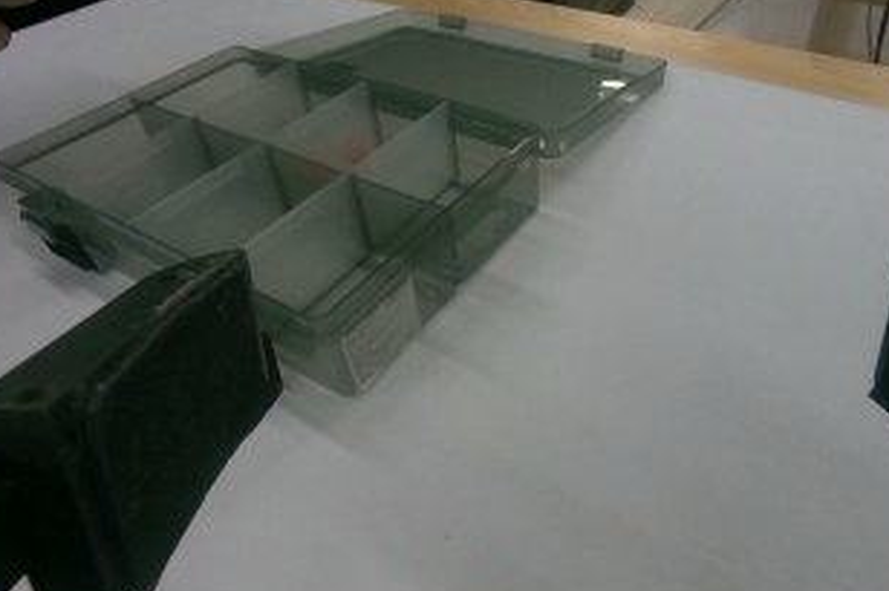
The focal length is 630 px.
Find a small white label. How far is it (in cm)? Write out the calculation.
Location: (382, 332)
Opposite edges: (350, 365), (416, 300)
Size in the image = √((416 - 350)² + (365 - 300)²) = 93 px
True size ≈ 3.3 cm
Depth = focal length · true size / size in the image = 630 · 3.3 / 93 = 22.4 cm
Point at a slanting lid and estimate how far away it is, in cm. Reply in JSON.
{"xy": [558, 85], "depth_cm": 36.7}
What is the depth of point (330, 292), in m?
0.251
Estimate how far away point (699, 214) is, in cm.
28.0
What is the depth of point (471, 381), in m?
0.219
